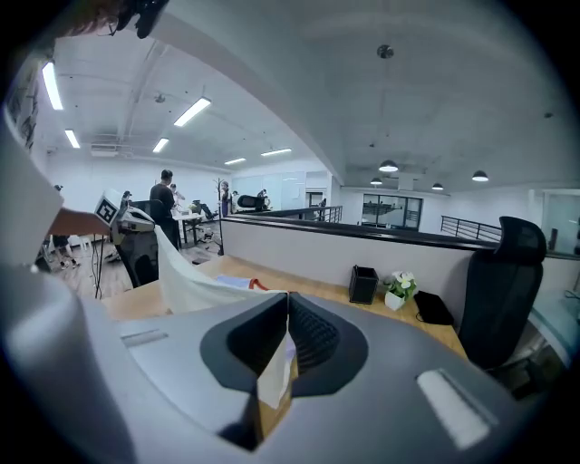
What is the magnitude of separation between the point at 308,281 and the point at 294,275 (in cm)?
8.0

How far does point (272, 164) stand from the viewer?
5.809 m

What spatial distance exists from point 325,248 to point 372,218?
6613 millimetres

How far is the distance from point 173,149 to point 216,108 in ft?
9.605

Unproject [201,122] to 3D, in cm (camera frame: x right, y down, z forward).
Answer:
(-269.1, -314.4, 314.3)

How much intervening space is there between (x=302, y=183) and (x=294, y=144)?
5.107 ft

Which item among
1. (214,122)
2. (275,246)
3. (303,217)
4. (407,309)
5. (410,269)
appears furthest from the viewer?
(214,122)

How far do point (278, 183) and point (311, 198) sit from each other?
1.544m

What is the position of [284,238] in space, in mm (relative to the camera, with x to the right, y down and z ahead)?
(-30, 62, 674)

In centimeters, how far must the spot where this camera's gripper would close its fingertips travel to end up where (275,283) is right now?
54.1

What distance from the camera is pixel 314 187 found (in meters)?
5.174

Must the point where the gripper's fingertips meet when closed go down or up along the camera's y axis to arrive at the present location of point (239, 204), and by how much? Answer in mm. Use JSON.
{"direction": "up", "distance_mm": 280}

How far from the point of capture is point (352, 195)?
6186 millimetres

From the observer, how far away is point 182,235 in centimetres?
334.1

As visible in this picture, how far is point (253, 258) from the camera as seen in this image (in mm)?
791

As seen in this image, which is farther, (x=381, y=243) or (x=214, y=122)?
(x=214, y=122)

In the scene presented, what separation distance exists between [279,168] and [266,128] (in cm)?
184.6

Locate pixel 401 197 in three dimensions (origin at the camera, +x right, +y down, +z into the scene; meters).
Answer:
(5.124, -1.346, 5.272)

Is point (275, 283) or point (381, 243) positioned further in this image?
point (275, 283)

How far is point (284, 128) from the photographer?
152.84 inches

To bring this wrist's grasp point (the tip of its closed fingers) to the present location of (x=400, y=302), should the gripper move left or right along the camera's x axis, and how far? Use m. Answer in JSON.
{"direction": "right", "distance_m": 0.394}

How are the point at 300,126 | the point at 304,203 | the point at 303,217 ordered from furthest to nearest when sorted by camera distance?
1. the point at 304,203
2. the point at 303,217
3. the point at 300,126

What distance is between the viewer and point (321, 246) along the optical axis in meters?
0.596

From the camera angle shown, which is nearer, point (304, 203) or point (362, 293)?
point (362, 293)

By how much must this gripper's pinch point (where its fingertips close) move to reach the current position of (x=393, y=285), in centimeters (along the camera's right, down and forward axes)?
(37.3, 15.9, 28.9)

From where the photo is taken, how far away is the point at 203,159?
5.279 metres

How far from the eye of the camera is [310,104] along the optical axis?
1.625 meters
